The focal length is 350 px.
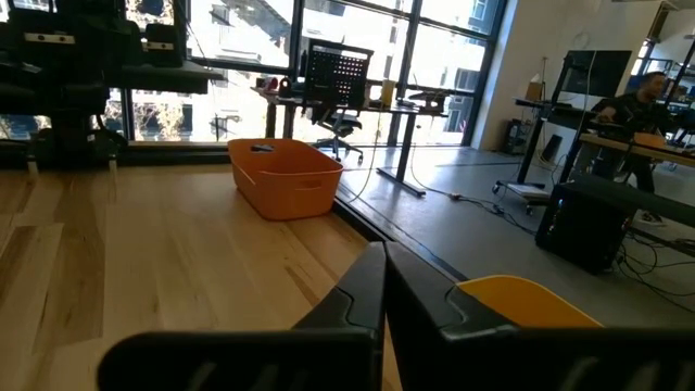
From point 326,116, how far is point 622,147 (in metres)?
2.66

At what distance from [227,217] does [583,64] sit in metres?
3.53

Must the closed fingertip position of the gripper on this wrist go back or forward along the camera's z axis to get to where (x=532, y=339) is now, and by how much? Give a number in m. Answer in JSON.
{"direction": "back", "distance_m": 0.074}

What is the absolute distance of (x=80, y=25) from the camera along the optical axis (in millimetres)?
459

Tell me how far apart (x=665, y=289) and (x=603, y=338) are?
10.130 ft

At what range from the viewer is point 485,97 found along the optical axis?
521.7 centimetres

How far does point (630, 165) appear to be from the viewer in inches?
109.77

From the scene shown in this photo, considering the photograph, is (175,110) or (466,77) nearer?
(175,110)

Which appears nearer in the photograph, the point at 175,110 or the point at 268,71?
the point at 175,110

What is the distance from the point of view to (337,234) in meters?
0.52

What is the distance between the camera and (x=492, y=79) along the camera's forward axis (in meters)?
5.12

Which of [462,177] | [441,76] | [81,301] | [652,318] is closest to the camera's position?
[81,301]

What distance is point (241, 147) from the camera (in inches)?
25.04

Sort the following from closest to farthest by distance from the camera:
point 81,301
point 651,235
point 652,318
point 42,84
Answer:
point 81,301, point 42,84, point 652,318, point 651,235

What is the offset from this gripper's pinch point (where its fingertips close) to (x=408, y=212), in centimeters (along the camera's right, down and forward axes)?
(44.3, 11.0, 282.2)

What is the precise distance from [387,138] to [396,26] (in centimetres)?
132.5

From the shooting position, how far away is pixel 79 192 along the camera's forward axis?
1.690 ft

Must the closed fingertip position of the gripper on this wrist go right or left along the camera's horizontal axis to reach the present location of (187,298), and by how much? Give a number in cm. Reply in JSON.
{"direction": "left", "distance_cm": 17.5}

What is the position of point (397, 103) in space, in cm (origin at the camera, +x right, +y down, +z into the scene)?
(39.8, -84.6, 320.1)

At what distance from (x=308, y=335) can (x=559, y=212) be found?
291.5cm

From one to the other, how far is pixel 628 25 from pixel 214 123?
168.16 inches

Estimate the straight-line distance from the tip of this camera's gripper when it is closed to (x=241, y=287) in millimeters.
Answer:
304

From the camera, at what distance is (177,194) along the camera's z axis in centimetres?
55.9

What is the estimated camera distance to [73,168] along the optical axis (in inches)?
23.19

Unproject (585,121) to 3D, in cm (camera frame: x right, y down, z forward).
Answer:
(201.1, -65.8, 303.3)

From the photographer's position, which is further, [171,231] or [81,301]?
[171,231]

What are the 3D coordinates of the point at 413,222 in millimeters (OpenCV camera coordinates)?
(461, 197, 2757)
